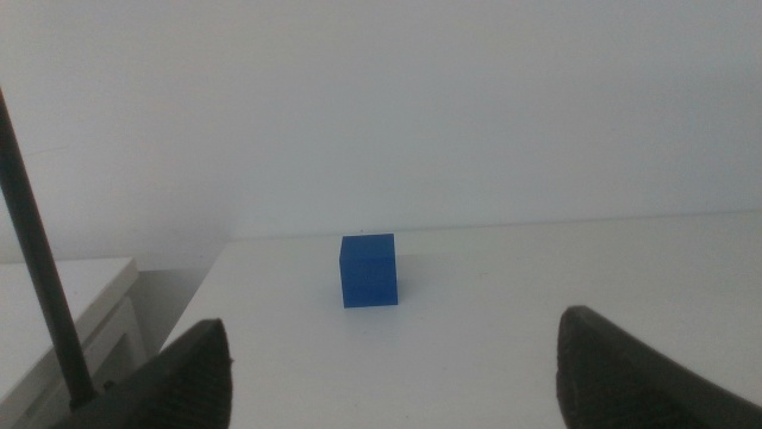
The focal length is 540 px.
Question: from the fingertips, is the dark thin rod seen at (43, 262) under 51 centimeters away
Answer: yes

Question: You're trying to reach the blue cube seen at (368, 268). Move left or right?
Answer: left

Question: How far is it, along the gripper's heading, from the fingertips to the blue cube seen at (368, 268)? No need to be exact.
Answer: 13 inches

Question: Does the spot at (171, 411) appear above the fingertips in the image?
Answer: no

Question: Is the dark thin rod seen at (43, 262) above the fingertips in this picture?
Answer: yes

